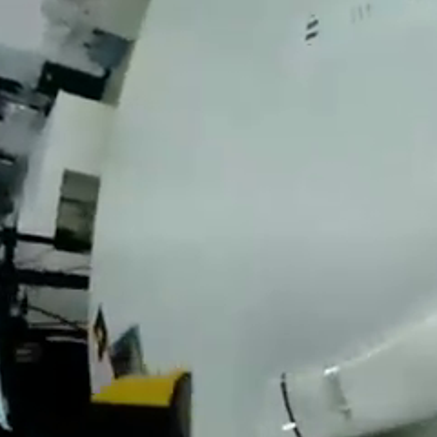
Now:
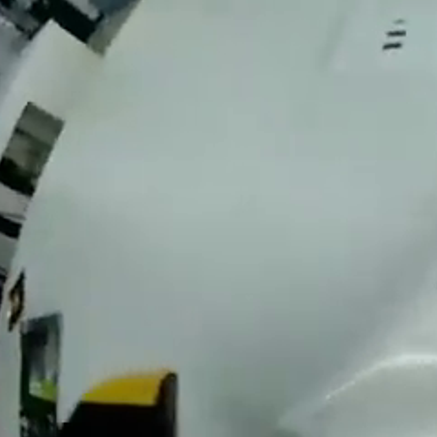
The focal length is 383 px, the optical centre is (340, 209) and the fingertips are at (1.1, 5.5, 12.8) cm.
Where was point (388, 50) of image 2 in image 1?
[347, 29]
